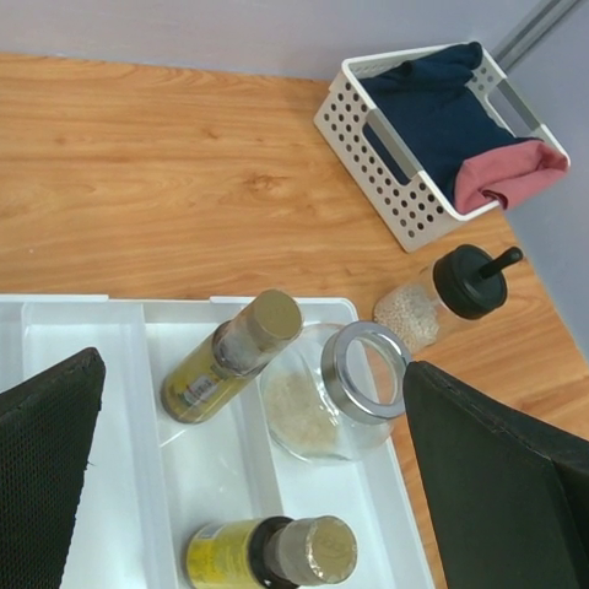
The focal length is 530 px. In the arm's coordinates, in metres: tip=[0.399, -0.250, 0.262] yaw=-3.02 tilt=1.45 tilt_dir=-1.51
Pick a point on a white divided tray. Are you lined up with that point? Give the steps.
White divided tray: at (178, 477)
Where the gripper would land if lowered vertically: (103, 512)
Error right in the picture ≈ 0.048 m
Error up in the picture ≈ 0.027 m
Picture right, in the arm's axes = (cos(yaw), sin(yaw)) = (cos(-3.02), sin(-3.02)) = (-0.993, -0.121)
Picture up, in the arm's axes = (-sin(yaw), cos(yaw)) = (0.121, -0.993)
Move = error right × picture right + error up × picture up = 0.048 × (-0.993, -0.121) + 0.027 × (0.121, -0.993) = (-0.044, -0.033) m
Target = tip + move = (0.399, -0.250) + (-0.044, -0.033) = (0.355, -0.283) m
Distance to move = √((-0.044)² + (-0.033)²) = 0.055 m
Lined up (within 0.02 m)? 0.055 ≥ 0.02, so no
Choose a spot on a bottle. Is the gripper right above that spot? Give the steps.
Bottle: at (228, 358)
Where the gripper would land if lowered vertically: (103, 512)
Error right in the picture ≈ 0.039 m
Error up in the picture ≈ 0.068 m
Picture right, in the arm's axes = (cos(yaw), sin(yaw)) = (cos(-3.02), sin(-3.02)) = (-0.993, -0.121)
Picture up, in the arm's axes = (-sin(yaw), cos(yaw)) = (0.121, -0.993)
Move = error right × picture right + error up × picture up = 0.039 × (-0.993, -0.121) + 0.068 × (0.121, -0.993) = (-0.030, -0.072) m
Target = tip + move = (0.399, -0.250) + (-0.030, -0.072) = (0.369, -0.322) m
Distance to move = √((-0.030)² + (-0.072)²) = 0.078 m
Lined up (within 0.02 m)? 0.078 ≥ 0.02, so no
